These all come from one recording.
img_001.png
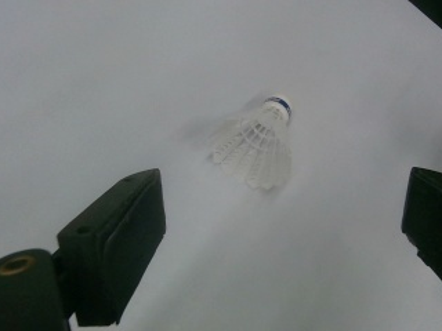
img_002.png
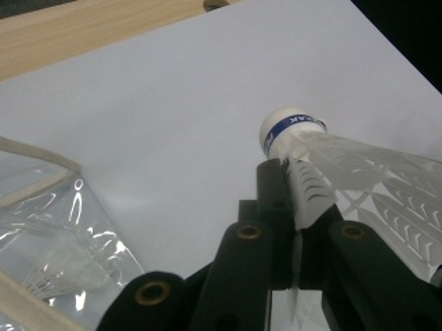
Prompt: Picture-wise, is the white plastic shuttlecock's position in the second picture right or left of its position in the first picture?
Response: left

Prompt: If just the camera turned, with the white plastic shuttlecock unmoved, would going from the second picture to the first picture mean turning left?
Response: yes

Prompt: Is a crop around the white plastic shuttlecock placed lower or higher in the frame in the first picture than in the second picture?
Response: higher

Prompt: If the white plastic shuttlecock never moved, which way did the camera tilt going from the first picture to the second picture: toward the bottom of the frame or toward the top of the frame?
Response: toward the top of the frame

